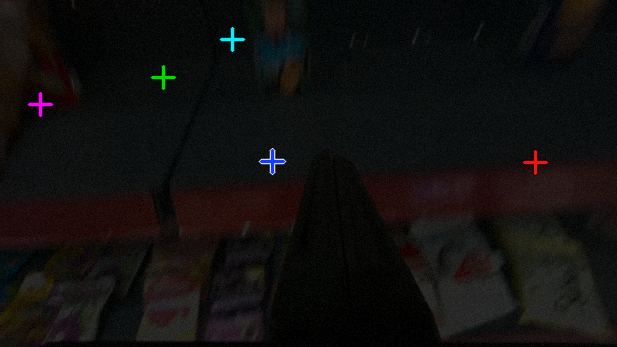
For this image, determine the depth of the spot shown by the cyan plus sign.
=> 48 cm
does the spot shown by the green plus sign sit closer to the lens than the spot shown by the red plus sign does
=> no
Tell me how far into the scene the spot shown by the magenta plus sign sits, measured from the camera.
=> 40 cm
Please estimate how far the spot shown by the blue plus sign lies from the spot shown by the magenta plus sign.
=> 34 cm
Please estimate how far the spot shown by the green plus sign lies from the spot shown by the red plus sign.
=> 45 cm
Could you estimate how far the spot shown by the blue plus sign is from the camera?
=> 29 cm
